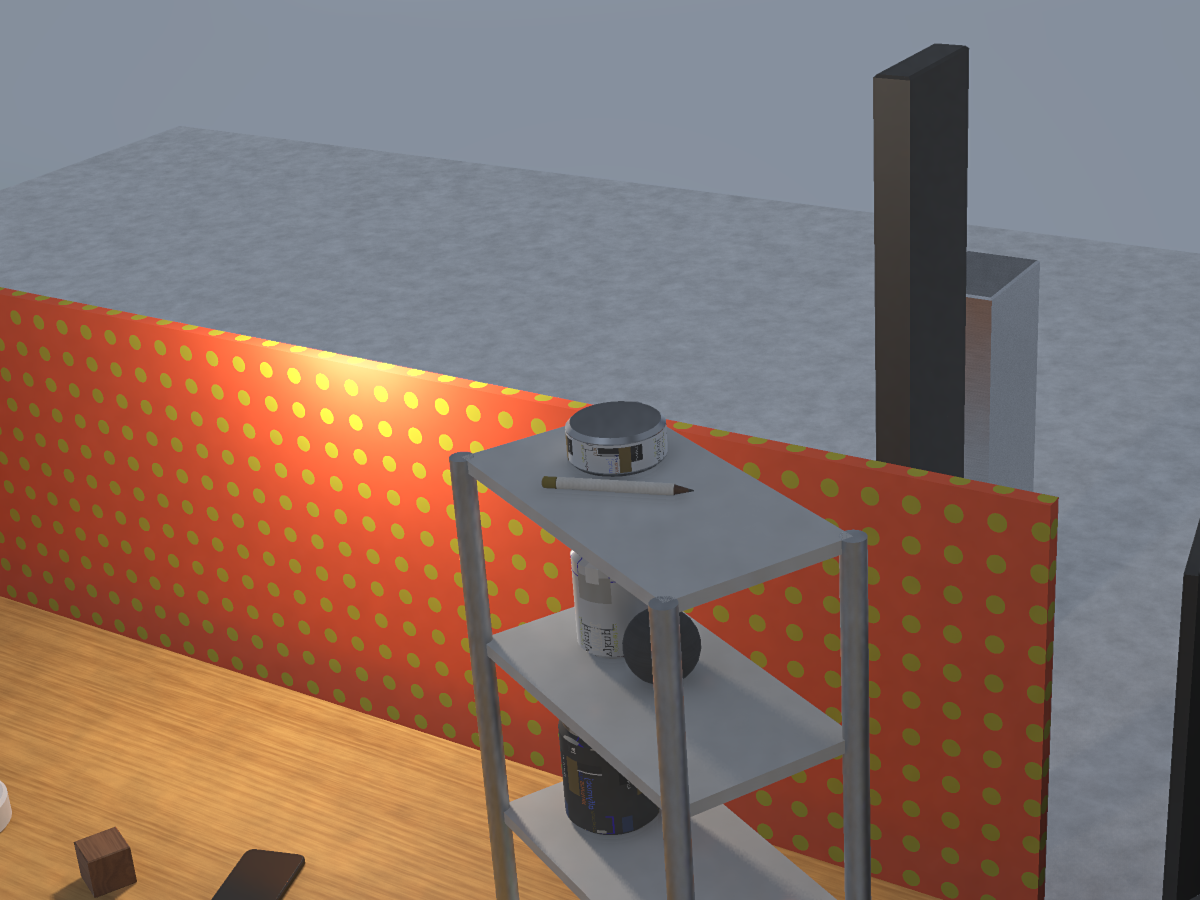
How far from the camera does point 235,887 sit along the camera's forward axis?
6.666 feet

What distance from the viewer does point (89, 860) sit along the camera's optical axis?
2.03m

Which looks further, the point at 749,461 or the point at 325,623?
the point at 325,623

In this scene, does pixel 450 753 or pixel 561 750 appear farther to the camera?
pixel 450 753

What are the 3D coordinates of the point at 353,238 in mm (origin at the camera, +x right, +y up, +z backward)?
(-821, 704, -6476)

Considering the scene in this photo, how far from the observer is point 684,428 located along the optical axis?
199.6cm

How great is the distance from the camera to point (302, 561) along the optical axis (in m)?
2.40

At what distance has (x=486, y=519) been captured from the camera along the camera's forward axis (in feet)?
7.20

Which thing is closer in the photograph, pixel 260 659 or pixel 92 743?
pixel 92 743

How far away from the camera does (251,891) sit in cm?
202.4

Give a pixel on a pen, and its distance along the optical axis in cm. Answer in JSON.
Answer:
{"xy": [613, 486], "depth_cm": 157.7}

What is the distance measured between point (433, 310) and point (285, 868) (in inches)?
150.91

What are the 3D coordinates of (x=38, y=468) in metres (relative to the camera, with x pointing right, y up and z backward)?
(-0.760, -0.025, -2.632)

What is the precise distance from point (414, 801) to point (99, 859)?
1.135 ft

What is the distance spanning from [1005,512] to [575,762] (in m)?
0.46

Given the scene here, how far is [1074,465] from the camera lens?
4540 millimetres

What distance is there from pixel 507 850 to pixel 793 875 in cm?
28.8

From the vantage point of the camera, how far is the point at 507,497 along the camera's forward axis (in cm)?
160.4
